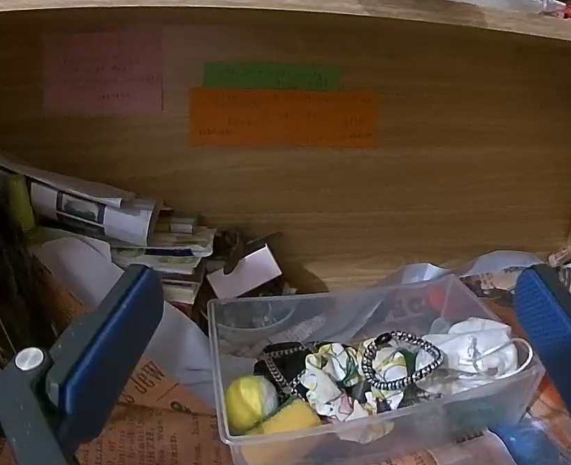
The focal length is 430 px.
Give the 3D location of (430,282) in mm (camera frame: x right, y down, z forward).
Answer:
(153, 57, 437)

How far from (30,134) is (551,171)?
0.672 meters

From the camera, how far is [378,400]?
0.981ft

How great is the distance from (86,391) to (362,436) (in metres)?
0.248

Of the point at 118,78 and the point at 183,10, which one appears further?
the point at 118,78

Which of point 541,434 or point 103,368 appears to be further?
point 541,434

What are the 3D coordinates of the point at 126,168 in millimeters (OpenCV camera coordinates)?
(-181, -65, 455)

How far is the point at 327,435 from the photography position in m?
0.267

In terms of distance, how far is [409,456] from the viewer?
1.009ft

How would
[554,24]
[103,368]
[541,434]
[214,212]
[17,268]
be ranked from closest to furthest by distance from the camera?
[103,368]
[554,24]
[17,268]
[541,434]
[214,212]

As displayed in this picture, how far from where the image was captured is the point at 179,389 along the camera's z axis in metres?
0.334

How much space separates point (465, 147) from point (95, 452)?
50.9cm

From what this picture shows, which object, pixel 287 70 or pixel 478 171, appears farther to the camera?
pixel 478 171

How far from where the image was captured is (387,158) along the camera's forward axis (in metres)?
0.475

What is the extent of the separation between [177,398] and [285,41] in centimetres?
36.0

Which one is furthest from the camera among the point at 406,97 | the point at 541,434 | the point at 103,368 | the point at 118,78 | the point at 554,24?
the point at 406,97

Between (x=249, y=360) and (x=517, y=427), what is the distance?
26.3 centimetres

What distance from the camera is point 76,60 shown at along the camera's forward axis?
0.398m

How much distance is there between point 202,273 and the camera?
0.421 m

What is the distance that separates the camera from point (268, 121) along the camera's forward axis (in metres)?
0.447

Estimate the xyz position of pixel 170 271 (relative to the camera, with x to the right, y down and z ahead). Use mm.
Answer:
(-103, 37, 371)

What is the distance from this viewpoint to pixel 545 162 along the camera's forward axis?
493mm

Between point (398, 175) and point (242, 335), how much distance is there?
254 mm
